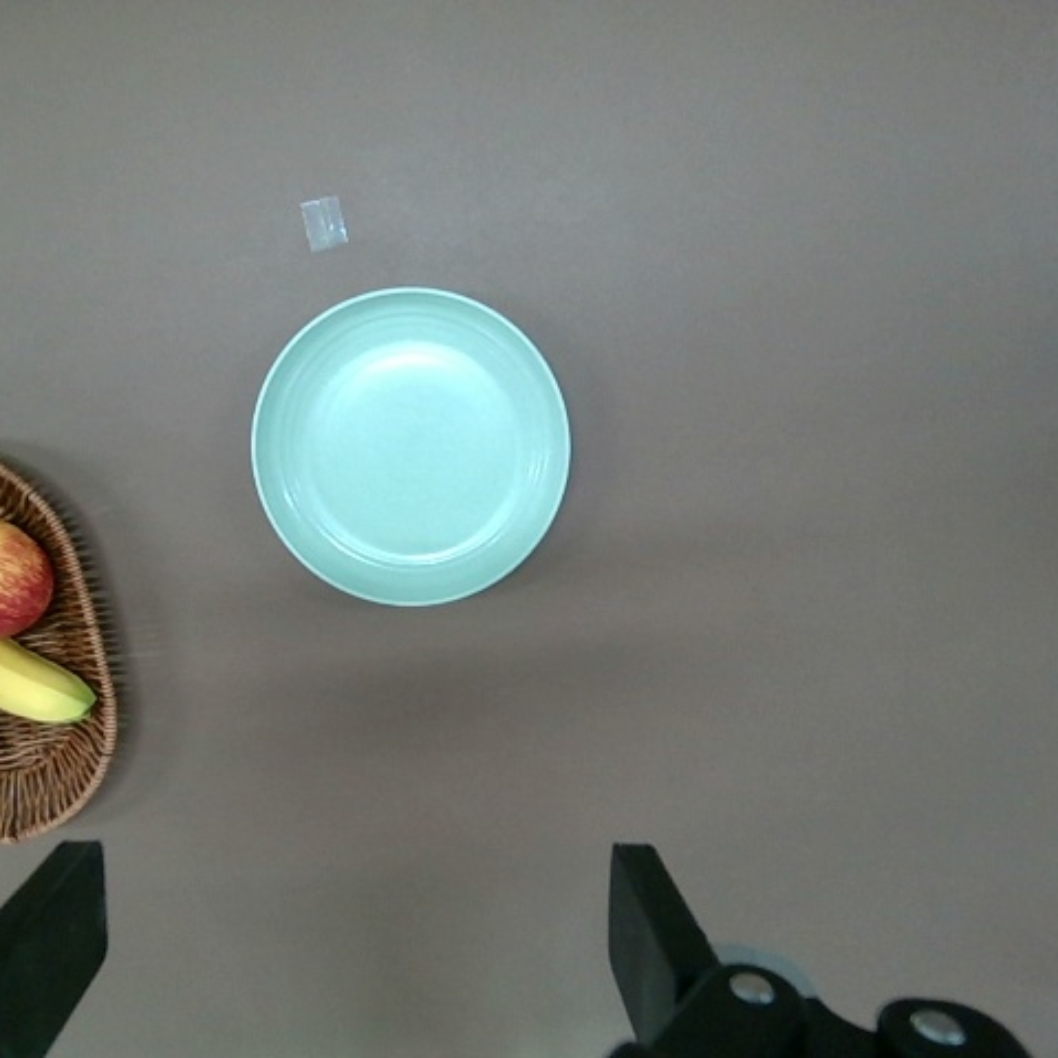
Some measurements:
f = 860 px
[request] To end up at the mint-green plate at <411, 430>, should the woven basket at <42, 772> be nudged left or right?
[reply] right
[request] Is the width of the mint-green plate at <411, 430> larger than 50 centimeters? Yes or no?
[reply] no
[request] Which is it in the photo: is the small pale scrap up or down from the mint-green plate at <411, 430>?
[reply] up
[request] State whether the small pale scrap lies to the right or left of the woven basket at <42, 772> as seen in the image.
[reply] right
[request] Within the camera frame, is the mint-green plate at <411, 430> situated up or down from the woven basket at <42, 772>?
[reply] up
